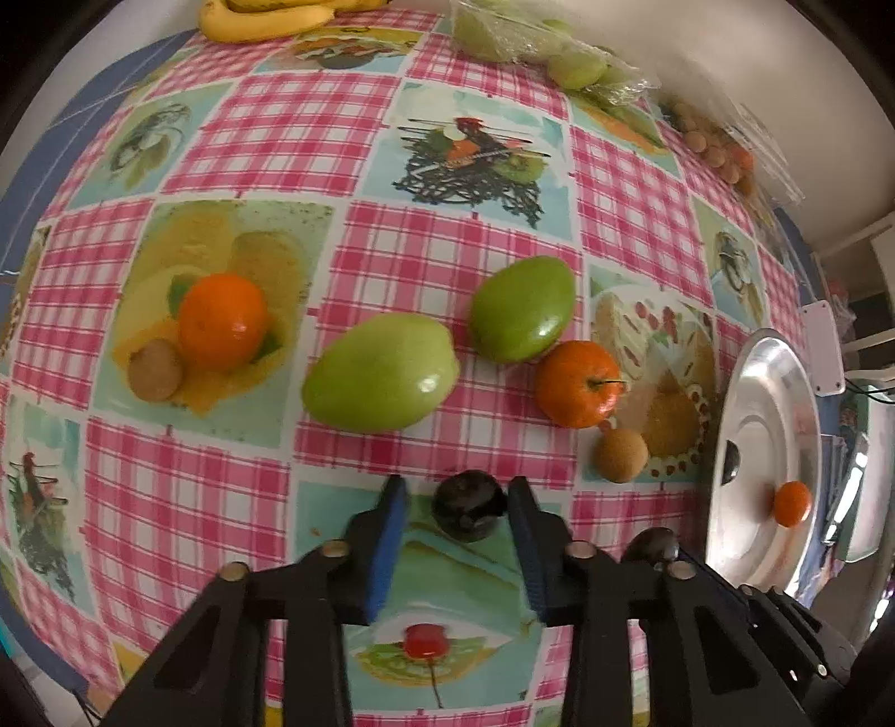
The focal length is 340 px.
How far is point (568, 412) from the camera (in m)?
0.128
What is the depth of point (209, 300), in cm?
9.4
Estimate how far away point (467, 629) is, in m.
0.126
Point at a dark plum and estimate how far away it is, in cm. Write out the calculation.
Position in the image: (468, 512)
Opposite edges: (435, 522), (503, 491)
Size in pixels = √((503 − 435)² + (522 − 491)²) = 75 px
Real size ≈ 2.7 cm
Depth = focal length × real size / size in pixels = 340 × 2.7 / 75 = 12.2 cm
